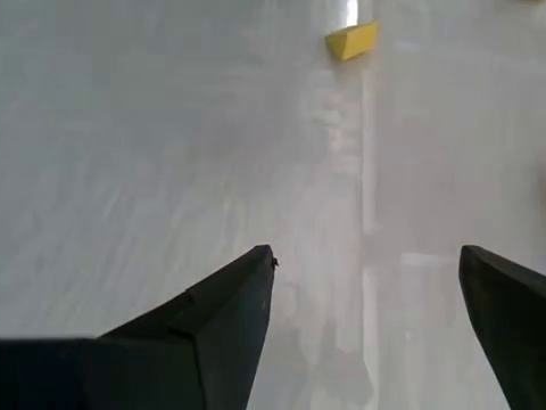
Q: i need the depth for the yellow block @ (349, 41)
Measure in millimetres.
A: The depth is 291 millimetres.
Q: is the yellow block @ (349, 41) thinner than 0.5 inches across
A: No.
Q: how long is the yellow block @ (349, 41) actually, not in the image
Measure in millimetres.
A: I'd guess 40 millimetres.
